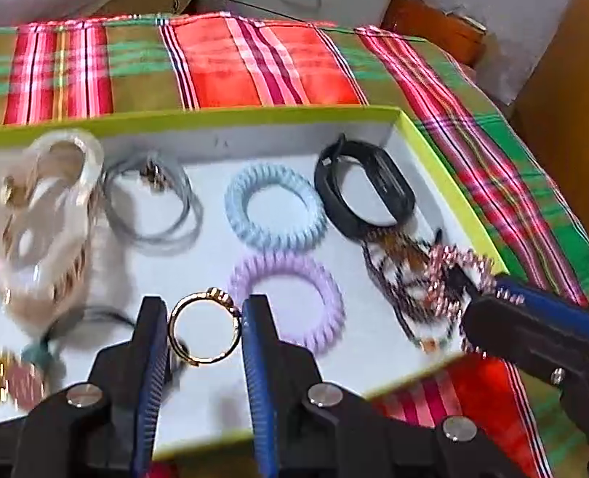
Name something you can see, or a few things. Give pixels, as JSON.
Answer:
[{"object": "pale blue spiral tie", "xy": [275, 207]}, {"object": "lilac spiral tie", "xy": [293, 294]}, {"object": "grey hair tie", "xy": [151, 203]}, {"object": "black band", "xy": [362, 189]}, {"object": "gold ring", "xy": [203, 328]}]

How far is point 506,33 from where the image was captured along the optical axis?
1203mm

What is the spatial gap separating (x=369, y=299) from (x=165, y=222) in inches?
4.23

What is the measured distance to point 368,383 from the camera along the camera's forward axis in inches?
7.69

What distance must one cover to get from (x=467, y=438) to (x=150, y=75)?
260 millimetres

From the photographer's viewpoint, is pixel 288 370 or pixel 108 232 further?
pixel 108 232

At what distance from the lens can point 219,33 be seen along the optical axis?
0.302 metres

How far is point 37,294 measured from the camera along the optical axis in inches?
5.28

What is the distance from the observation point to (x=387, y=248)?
0.237 meters

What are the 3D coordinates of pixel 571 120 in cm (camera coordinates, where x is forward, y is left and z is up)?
(109.4, -82.7, 30.7)

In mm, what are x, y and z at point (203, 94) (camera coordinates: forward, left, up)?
(264, 55, 90)

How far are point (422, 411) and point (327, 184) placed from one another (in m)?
0.126

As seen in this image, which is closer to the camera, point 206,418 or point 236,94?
point 206,418

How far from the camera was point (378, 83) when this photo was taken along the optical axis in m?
0.343

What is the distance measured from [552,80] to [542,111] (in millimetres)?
104

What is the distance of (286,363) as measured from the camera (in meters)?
0.095

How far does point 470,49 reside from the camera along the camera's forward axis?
1.085 m

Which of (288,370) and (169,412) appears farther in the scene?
(169,412)
